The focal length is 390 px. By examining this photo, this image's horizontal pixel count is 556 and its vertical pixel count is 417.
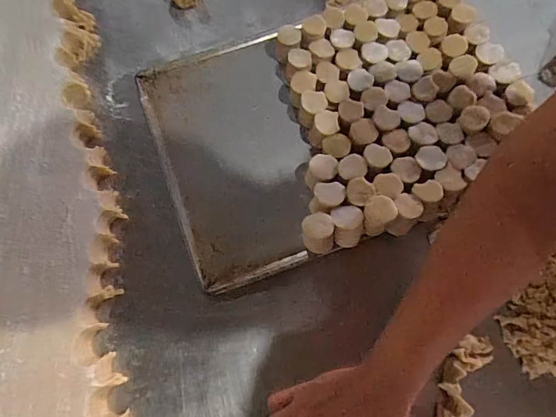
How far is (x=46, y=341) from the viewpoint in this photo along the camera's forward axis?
0.383 metres

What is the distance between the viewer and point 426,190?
0.454 meters

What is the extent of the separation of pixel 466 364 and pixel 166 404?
32.5 cm

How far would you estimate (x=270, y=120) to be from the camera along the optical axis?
1.764 feet

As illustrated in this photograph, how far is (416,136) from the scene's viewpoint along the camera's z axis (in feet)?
1.567

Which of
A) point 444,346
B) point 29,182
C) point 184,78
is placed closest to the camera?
point 444,346

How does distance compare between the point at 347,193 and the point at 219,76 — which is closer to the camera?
the point at 347,193

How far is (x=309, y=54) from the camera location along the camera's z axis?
1.678 feet

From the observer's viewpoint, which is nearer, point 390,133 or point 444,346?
point 444,346

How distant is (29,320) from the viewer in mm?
389

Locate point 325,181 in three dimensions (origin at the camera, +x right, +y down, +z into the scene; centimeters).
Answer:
(5.5, -3.2, 46.6)

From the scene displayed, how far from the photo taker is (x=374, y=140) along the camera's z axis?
1.577ft

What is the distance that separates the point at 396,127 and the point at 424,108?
0.137ft

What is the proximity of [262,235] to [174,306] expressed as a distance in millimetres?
133

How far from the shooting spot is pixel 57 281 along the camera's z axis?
0.404 metres

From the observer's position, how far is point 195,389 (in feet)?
1.360

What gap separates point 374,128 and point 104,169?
33.7 cm

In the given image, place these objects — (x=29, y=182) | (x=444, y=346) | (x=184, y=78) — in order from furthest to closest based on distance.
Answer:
(x=184, y=78) → (x=29, y=182) → (x=444, y=346)

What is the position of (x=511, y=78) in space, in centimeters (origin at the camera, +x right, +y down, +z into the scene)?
(28.3, -15.8, 49.8)

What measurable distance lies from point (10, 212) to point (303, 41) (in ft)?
1.372

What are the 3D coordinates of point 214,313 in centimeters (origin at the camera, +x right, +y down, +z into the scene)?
(-7.3, 12.1, 44.1)

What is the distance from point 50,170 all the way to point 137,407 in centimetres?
28.7
